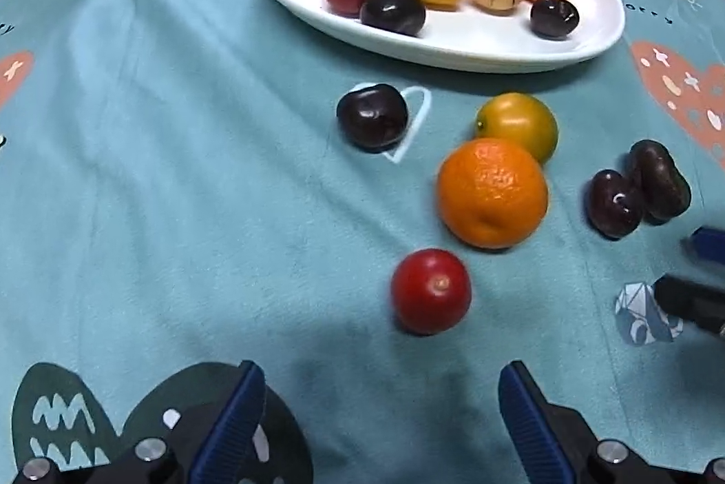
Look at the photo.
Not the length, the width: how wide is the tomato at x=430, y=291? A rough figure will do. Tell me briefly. 3 cm, roughly.
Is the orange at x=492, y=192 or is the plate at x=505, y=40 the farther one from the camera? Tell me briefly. The plate, by depth.
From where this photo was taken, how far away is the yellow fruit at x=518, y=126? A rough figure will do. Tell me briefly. Around 17 cm.
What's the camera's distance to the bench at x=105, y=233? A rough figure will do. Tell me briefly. Depth: 17 cm.
